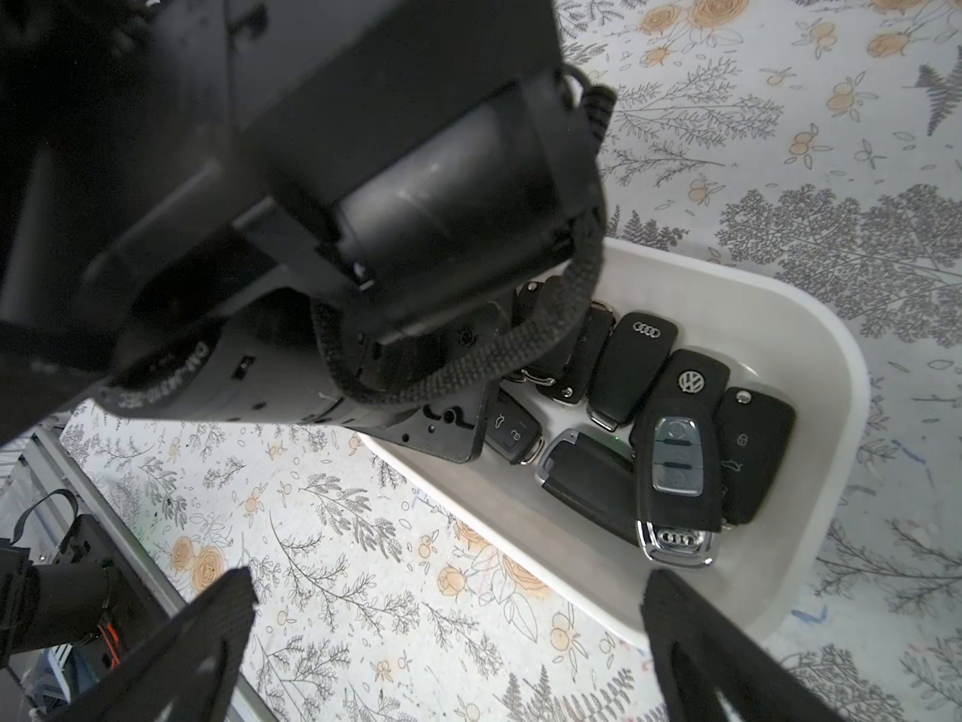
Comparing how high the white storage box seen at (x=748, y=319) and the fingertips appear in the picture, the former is higher.
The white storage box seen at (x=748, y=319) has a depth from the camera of 208 mm.
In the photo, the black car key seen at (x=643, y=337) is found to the right of the gripper.
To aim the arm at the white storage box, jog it 153 mm to the right and 13 mm up.
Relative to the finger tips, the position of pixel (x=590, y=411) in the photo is higher.
